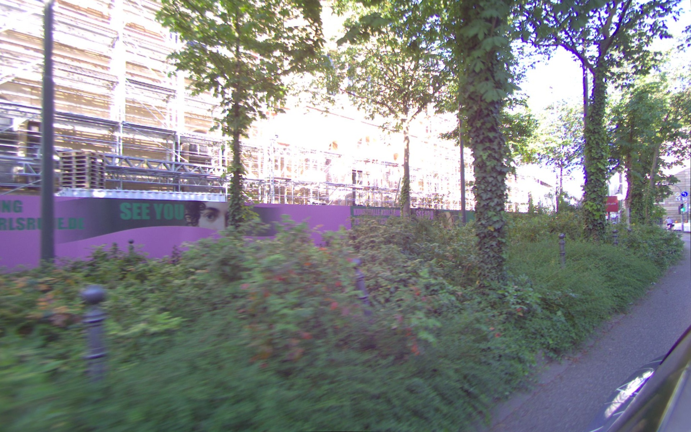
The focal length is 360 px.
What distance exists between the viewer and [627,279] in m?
5.99

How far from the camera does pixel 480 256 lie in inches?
187

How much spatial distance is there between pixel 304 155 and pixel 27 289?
1953cm

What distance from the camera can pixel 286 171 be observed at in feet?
80.9

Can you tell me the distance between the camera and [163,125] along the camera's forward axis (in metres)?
19.6

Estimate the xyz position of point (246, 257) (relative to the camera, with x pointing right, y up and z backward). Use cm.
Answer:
(-119, -56, -449)

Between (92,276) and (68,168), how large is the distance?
10.4m

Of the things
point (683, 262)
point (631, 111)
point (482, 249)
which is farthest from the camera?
point (631, 111)

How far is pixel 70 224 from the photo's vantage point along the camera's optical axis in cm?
724

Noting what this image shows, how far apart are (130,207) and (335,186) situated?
20.2m

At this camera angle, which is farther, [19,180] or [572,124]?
[572,124]

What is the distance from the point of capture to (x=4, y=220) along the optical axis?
6.63 meters

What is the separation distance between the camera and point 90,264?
597cm

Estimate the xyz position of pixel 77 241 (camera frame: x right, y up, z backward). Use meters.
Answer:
(-5.40, -0.58, -7.31)

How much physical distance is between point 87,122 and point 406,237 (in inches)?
641

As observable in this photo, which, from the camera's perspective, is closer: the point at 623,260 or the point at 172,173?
the point at 623,260

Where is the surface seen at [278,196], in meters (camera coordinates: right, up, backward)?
(-3.80, 0.94, -21.84)

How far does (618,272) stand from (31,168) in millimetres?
18761

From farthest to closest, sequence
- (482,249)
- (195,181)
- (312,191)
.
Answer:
(312,191) → (195,181) → (482,249)

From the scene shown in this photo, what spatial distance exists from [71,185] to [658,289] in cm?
1782

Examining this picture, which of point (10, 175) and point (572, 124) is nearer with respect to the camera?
point (10, 175)

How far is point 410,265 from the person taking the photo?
6441mm

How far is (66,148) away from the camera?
560 inches
